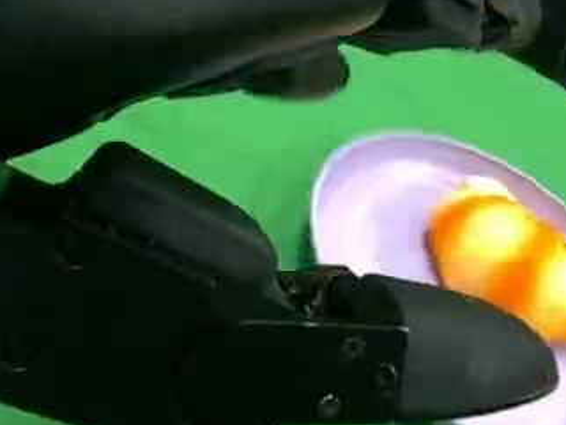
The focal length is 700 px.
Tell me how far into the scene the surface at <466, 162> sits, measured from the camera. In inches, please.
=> ~15.6in.
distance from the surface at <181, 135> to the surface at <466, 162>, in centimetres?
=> ~16.0cm.
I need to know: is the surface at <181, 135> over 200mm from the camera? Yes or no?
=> Yes.
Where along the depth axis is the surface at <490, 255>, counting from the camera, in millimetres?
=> ~322mm.
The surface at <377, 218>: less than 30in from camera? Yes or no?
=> Yes.
